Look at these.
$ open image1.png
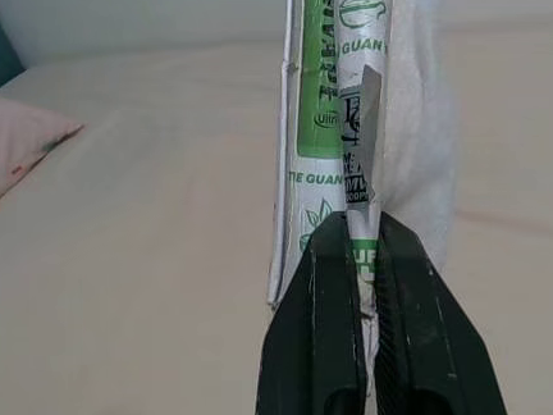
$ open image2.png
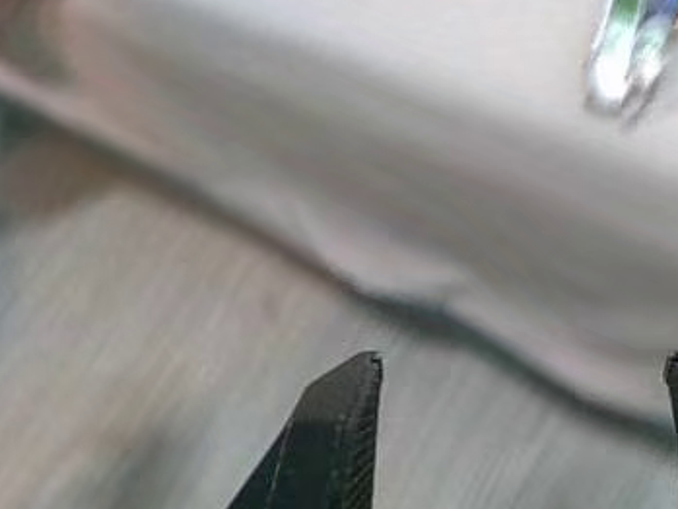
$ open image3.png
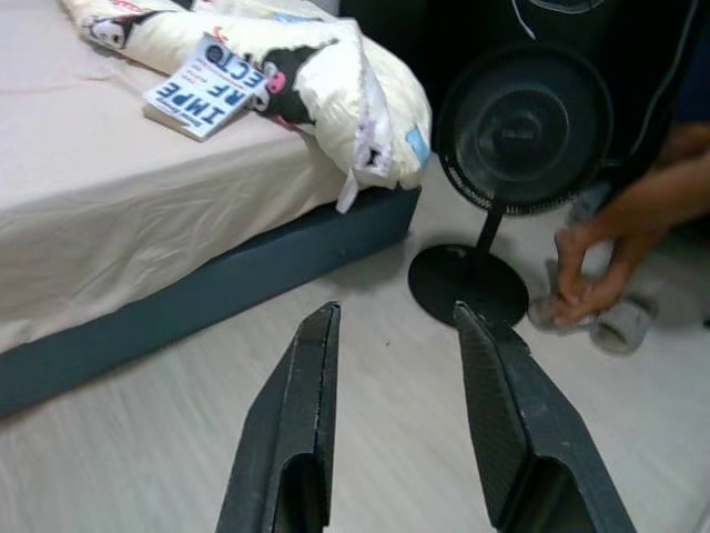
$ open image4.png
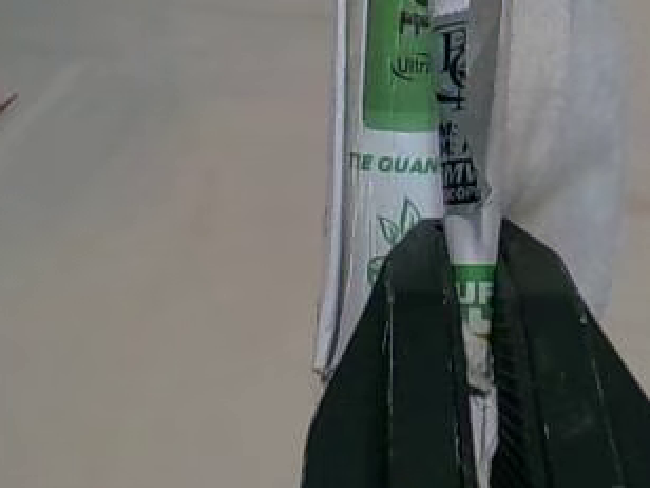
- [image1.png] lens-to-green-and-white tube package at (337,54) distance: 4.4 inches
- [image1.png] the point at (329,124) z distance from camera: 4.5 inches
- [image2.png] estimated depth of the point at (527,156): 14.8 inches
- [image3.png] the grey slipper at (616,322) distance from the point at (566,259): 8.3 inches
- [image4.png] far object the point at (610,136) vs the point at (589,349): the point at (610,136)
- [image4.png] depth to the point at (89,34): 37.8 inches
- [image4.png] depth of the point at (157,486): 20.2 inches
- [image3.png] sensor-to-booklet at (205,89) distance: 33.4 inches
